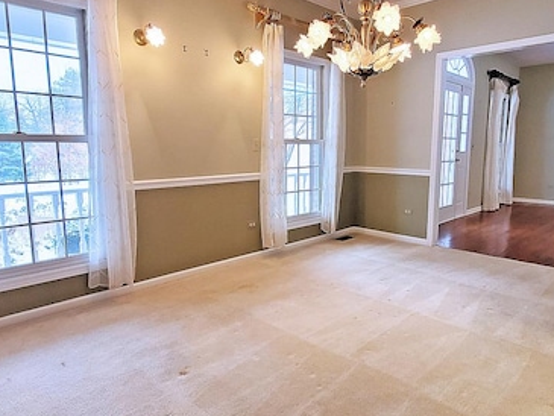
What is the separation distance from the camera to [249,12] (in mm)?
4098

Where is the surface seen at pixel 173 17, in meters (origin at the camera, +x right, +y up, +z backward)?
(-0.88, 1.64, -3.54)

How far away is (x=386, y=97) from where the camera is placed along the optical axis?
205 inches

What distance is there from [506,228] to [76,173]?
5.81 m

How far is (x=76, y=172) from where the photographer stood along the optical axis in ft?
10.4

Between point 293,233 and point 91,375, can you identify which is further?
point 293,233

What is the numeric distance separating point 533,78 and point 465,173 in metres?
3.29

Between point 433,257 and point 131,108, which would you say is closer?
point 131,108

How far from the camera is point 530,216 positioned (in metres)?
6.88

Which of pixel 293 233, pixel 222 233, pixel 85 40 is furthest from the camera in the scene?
pixel 293 233

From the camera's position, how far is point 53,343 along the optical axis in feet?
8.60

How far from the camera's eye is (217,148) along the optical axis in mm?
3971

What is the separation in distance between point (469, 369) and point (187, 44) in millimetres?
3365

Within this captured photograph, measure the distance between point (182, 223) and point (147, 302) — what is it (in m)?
0.83

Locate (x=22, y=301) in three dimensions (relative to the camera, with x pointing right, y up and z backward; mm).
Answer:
(-1840, -683, -2959)

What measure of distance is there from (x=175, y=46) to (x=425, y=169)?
3194mm

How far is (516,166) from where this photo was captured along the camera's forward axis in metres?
8.55

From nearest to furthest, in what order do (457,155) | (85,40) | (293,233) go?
(85,40), (293,233), (457,155)

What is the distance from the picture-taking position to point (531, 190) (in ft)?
27.5

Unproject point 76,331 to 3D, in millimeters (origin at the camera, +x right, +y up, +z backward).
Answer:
(-1369, -856, -2781)

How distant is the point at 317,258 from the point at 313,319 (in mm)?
1524

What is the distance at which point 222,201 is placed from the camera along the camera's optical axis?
13.4 ft

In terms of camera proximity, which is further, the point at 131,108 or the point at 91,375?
the point at 131,108
